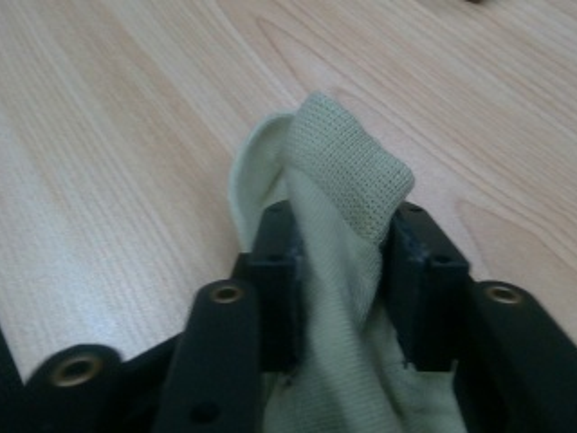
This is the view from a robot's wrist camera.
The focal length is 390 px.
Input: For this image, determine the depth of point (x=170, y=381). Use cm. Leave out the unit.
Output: 5.2
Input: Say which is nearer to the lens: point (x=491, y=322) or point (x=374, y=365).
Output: point (x=491, y=322)
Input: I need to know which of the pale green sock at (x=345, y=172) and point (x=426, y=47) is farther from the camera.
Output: point (x=426, y=47)
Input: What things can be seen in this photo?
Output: A pale green knitted cloth item, black gripper jaws, and a wood-grain surface are in view.
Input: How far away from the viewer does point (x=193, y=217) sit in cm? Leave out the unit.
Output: 12.1
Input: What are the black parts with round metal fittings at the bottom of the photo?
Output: Gripper jaws
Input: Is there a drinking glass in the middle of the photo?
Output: No, there is no drinking glass there.
